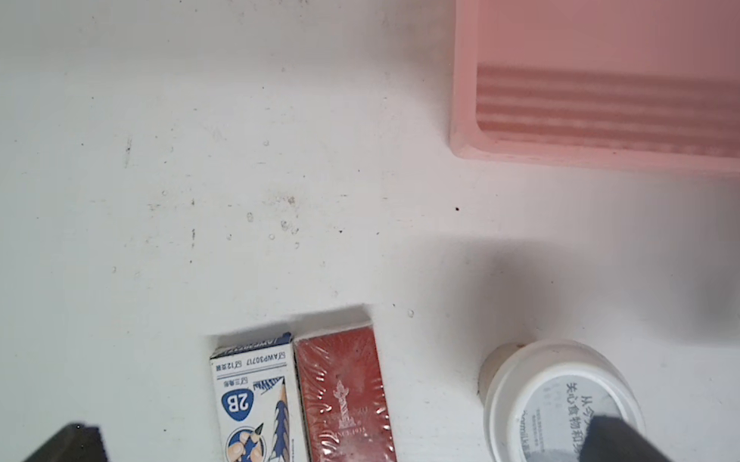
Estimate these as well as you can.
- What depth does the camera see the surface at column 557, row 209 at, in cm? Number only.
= 32.4
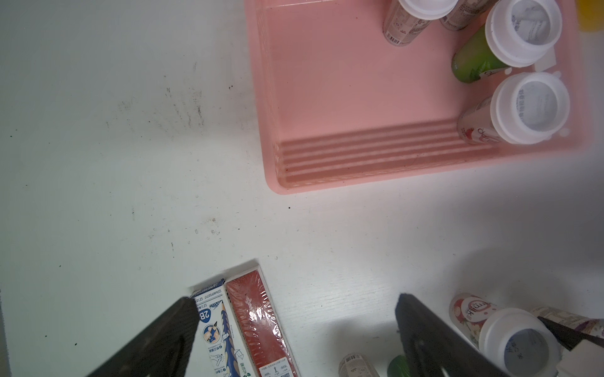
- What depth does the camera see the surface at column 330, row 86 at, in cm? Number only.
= 29.3
